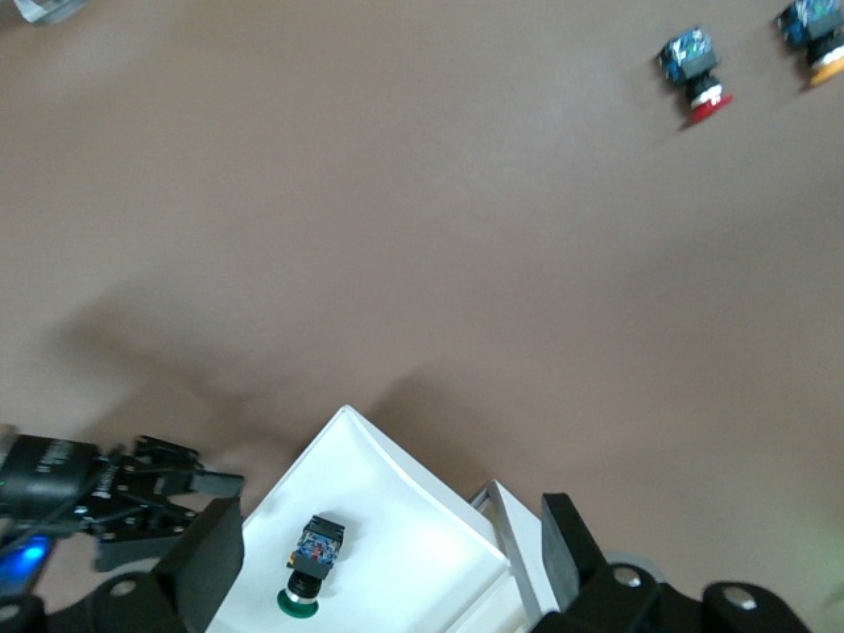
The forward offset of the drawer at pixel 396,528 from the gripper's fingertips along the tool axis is 11.2 inches.
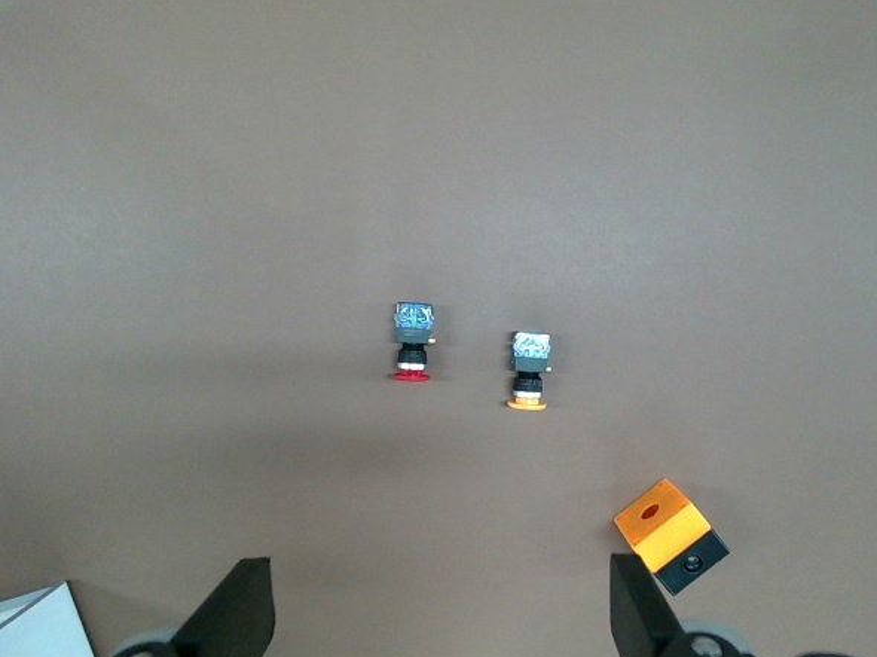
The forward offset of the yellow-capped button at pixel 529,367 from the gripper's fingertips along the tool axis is 16.0 inches.
